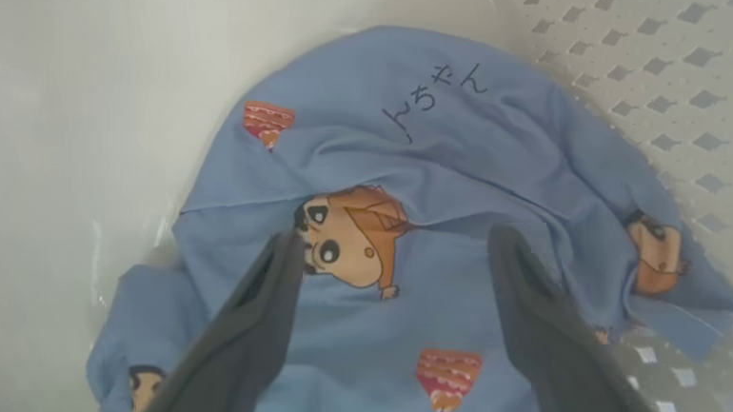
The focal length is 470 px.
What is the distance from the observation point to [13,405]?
0.174 meters

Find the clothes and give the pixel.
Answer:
(419, 142)

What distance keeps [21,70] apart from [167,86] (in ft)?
0.149

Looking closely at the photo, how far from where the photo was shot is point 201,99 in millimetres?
174

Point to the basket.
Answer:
(638, 17)

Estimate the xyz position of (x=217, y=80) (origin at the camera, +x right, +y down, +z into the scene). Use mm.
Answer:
(-55, -46, 173)

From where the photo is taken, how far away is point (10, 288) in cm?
17.3

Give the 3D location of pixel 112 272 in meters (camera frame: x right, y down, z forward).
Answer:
(-0.091, 0.024, 0.178)

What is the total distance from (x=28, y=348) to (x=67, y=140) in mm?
75

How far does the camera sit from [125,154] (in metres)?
0.173

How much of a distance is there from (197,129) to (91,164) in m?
0.038

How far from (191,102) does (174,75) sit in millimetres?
11

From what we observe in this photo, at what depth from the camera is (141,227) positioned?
0.585ft

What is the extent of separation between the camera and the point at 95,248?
0.176m

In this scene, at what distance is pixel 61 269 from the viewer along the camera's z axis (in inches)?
6.89

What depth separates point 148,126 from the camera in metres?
0.172
